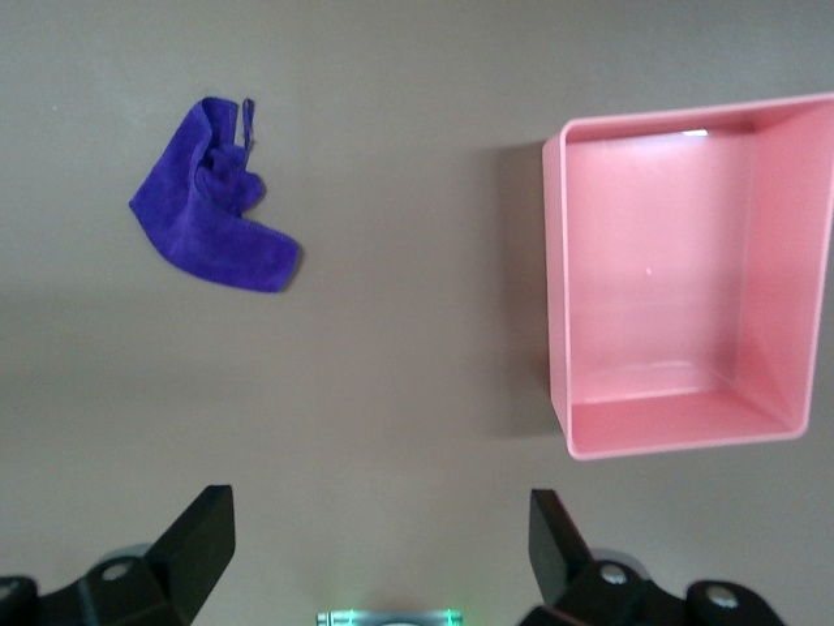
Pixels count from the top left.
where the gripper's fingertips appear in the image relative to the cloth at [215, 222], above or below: below
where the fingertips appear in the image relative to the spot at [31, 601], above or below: above
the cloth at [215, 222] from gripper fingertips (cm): 42.2
